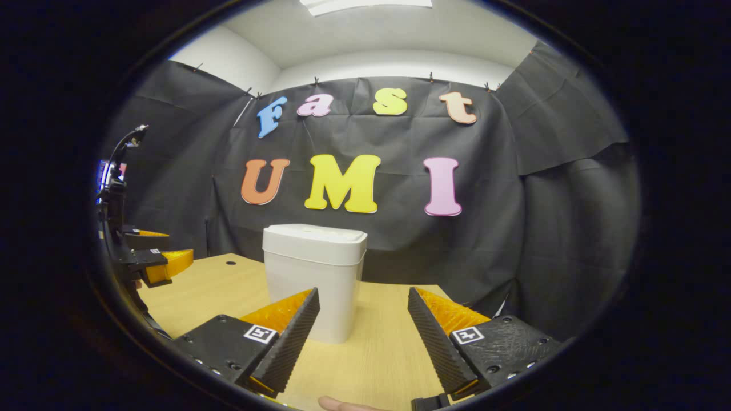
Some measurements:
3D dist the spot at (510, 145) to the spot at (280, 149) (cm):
128.0
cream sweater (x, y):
Cream sweater not found.
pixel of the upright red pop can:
Not in the image.
